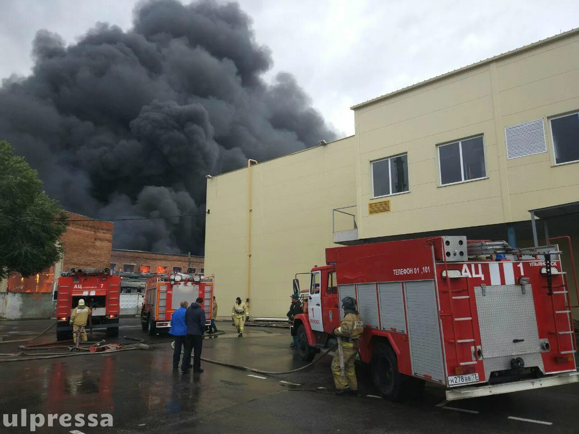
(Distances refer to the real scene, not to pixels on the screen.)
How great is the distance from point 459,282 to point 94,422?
516cm

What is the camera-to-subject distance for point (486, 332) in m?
5.55

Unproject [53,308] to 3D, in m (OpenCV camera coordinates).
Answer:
(-18.09, 6.99, 31.61)

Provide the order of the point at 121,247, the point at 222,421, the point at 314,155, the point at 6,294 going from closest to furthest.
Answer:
the point at 222,421 → the point at 314,155 → the point at 6,294 → the point at 121,247

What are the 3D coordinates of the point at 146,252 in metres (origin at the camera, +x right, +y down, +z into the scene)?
(-18.00, 4.48, 52.00)

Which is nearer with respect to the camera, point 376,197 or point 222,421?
point 222,421

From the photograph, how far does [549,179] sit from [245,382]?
955 centimetres

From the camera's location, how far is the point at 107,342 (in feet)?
46.6

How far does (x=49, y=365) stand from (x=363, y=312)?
7.51 meters

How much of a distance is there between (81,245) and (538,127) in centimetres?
3768

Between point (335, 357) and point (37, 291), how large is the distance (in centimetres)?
3098

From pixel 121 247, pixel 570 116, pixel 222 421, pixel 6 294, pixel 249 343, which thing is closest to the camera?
pixel 222 421

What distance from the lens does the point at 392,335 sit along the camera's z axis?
21.0 feet

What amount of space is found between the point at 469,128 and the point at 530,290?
26.9 feet

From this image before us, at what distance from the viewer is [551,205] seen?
1111cm

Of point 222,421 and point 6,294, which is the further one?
point 6,294

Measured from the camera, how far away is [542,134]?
1145 centimetres

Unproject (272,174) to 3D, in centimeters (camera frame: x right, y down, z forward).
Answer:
(-101, -246, 2397)

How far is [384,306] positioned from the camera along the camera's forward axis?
21.9ft

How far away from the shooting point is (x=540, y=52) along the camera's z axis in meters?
11.8

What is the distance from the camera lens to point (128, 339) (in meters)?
15.3

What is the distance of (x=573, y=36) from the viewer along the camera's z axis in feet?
37.2

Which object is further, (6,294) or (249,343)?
(6,294)
